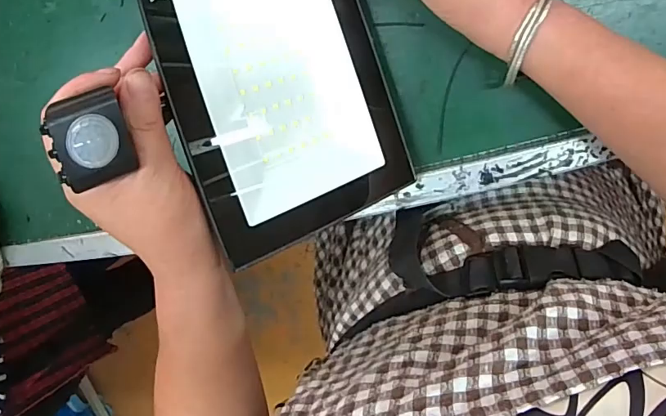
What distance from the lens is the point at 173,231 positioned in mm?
238

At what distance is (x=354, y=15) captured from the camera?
28.8 centimetres

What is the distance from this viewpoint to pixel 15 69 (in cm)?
37.5

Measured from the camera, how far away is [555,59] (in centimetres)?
24.0

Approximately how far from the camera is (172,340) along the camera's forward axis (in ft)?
0.95

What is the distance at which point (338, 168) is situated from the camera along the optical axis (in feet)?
0.94

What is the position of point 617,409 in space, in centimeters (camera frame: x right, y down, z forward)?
(10.6, 8.2, 15.9)

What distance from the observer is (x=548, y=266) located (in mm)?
270

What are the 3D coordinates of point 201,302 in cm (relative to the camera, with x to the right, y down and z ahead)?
(-7.2, 5.4, 27.1)

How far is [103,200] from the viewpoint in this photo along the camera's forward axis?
227 millimetres

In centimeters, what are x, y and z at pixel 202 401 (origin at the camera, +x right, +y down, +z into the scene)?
(-8.5, 13.2, 31.0)

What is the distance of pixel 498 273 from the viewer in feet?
0.90
